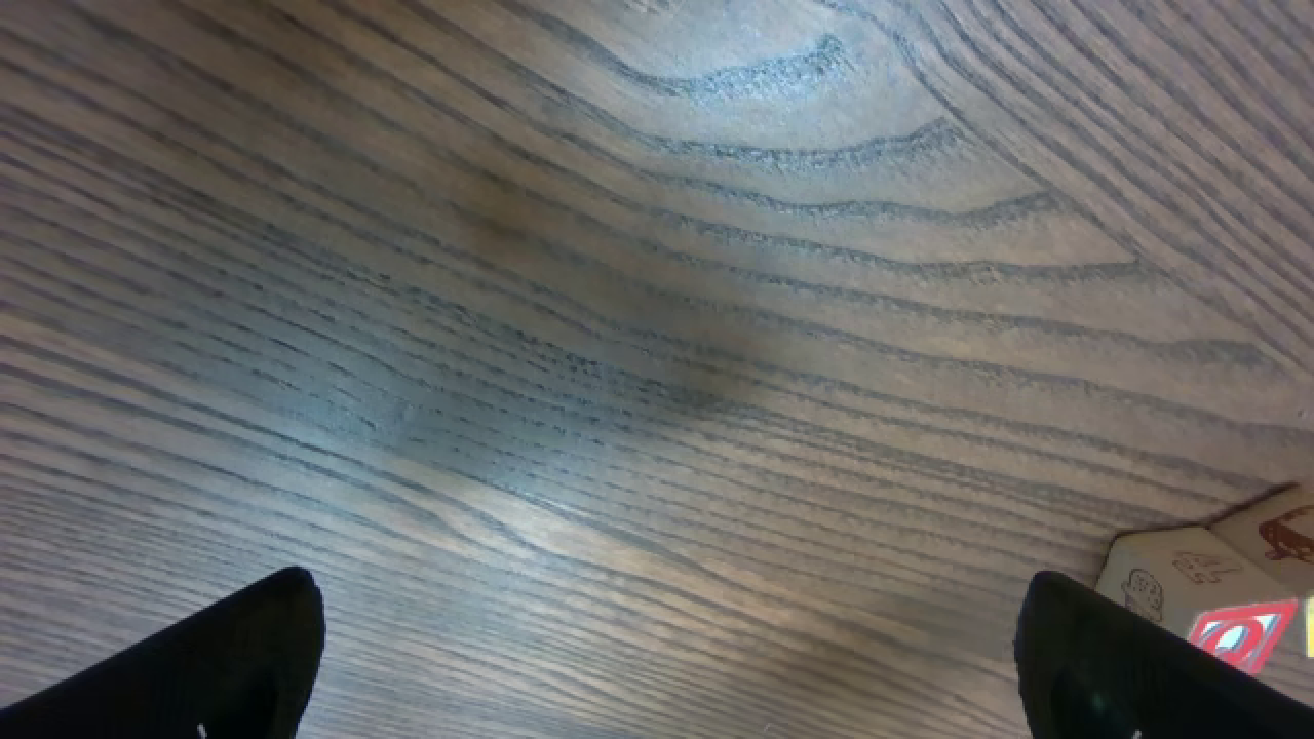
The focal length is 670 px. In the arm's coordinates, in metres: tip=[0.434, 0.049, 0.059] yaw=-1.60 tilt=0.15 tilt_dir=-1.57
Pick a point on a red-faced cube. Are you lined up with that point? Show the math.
Red-faced cube: pixel (1179, 575)
Going straight down, the gripper lands at: (613, 392)
Error right in the picture ~ 0.157 m
Error up in the picture ~ -0.059 m
Picture right, in the arm's axes = (cos(yaw), sin(yaw)) = (cos(-1.60), sin(-1.60)) = (-0.029, -1.000)
Picture up, in the arm's axes = (-sin(yaw), cos(yaw)) = (1.000, -0.029)
Move = error right * picture right + error up * picture up = 0.157 * (-0.029, -1.000) + (-0.059) * (1.000, -0.029) = (-0.064, -0.155) m
New position = tip + move = (0.434, 0.049) + (-0.064, -0.155) = (0.370, -0.106) m
Distance to move = sqrt((-0.064)**2 + (-0.155)**2) = 0.168 m
Lined up (within 0.02 m)? 0.168 >= 0.02, so no
